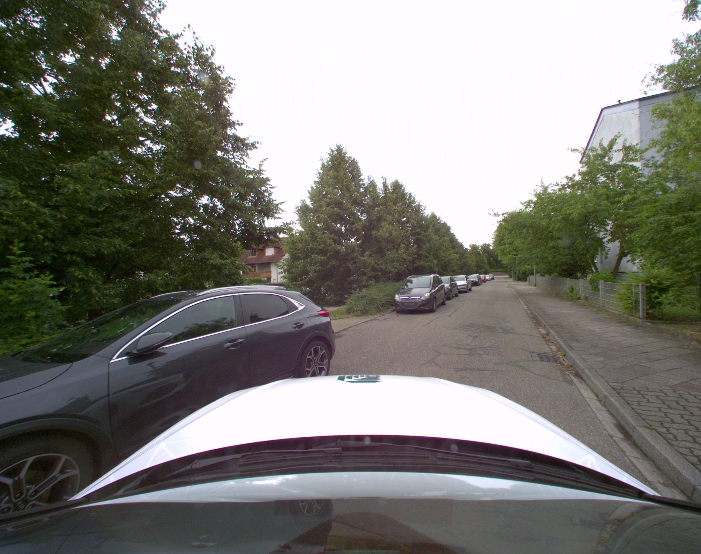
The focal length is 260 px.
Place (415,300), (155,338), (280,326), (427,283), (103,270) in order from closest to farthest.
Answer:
(155,338)
(280,326)
(103,270)
(415,300)
(427,283)

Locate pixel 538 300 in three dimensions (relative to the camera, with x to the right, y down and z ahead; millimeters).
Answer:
(8996, 1236, 12913)

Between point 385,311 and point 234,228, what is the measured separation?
701 cm

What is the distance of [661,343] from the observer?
4872mm

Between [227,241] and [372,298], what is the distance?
6.45m

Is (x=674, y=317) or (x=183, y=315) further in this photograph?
(x=674, y=317)

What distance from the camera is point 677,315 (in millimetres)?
6642

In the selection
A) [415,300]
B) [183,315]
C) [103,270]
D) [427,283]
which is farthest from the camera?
[427,283]

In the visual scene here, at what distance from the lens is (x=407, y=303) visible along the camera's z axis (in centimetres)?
1081

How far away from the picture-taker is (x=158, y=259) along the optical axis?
6.19 meters

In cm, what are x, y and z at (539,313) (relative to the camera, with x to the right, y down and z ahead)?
(644, 131, 918)

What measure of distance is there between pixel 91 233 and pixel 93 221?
1.17 meters

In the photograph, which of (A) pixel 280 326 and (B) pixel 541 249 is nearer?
(A) pixel 280 326

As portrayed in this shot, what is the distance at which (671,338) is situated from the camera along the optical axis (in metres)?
5.14

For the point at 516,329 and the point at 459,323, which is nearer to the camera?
the point at 516,329

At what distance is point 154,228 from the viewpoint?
19.8 ft

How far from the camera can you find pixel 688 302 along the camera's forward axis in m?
5.80

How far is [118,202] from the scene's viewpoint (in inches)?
221

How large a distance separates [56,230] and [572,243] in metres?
19.1

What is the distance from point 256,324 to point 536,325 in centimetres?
818

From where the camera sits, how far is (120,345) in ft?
6.70

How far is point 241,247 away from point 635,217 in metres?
10.2

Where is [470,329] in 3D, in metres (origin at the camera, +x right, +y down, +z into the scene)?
(3.19, 1.47, 7.24)
